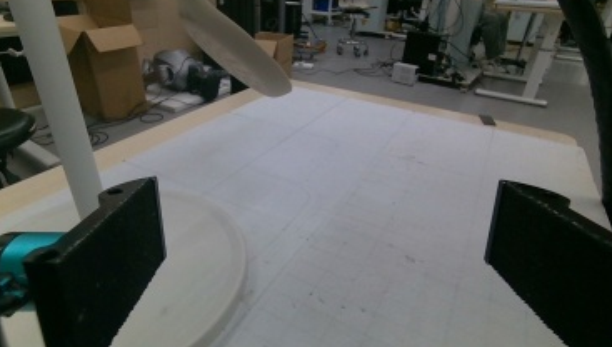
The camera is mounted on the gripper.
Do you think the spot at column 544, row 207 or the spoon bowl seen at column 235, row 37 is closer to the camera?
That's the spot at column 544, row 207.
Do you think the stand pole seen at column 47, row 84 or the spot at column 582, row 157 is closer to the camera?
That's the stand pole seen at column 47, row 84.
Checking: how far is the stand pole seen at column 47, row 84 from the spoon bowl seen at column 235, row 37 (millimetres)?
It comes to 117 millimetres.
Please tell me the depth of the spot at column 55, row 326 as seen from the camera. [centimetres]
Estimated at 5.6 centimetres.
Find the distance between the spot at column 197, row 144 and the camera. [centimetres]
About 48.7 centimetres.
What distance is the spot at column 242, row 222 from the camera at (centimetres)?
34.4 centimetres from the camera.
